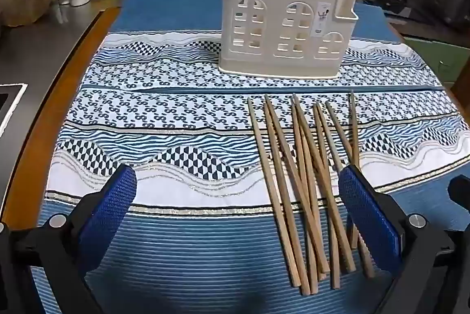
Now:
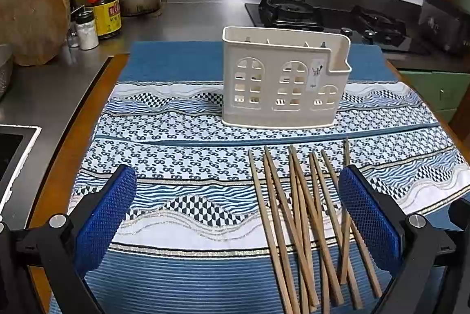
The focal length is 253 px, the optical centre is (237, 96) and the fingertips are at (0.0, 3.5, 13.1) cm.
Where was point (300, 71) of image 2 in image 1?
[305, 14]
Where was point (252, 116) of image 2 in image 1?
[252, 62]
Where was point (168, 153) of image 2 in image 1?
[160, 101]
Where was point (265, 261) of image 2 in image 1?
[268, 221]
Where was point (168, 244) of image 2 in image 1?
[159, 201]
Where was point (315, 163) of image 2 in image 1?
[319, 115]
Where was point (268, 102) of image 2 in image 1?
[269, 47]
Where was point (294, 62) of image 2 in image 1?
[299, 3]
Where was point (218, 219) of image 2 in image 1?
[215, 172]
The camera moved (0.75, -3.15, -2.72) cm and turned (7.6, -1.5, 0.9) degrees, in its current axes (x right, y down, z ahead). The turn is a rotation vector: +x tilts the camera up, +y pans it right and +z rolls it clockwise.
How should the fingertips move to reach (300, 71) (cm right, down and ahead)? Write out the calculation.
In image 1: (305, 14)
Lens distortion: too large to triangulate
Depth by eye ≈ 34.2 cm
Right of the camera ≈ 8.8 cm
Down from the camera ≈ -3.4 cm
From the fingertips = (right, down, depth) − fingertips = (8.8, -3.4, 34.2) − (0.0, 3.5, 13.1) = (8.8, -6.9, 21.1) cm
Between the fingers? no
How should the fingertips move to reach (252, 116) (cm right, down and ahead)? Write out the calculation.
In image 1: (252, 62)
Lens distortion: small
Corrected for the turn = (252, 62) rotated by (-7.6, 1.5, -0.9) degrees = (258, 95)
Disparity in y = 95 − 116 = -21 px
Pixels from centre = 95 − 96 = -1 px
Depth = (focal length × move down − pixels from centre × move ahead) / disparity = (253 × (-3.15) − (-1) × (-2.72)) / (-21) = (-796.95 − 2.72) / (-21) = -799.67 / (-21) = 38.1 cm
Right of the camera = (x − centre x) × depth / focal length = (252 − 237) × 38.1 / 253 = 2.3 cm
Down from the camera = (y − centre y) × depth / focal length = (116 − 96) × 38.1 / 253 = 3.0 cm
From the fingertips = (right, down, depth) − fingertips = (2.3, 3.0, 38.1) − (0.0, 3.5, 13.1) = (2.3, -0.5, 25.0) cm
Between the fingers? no
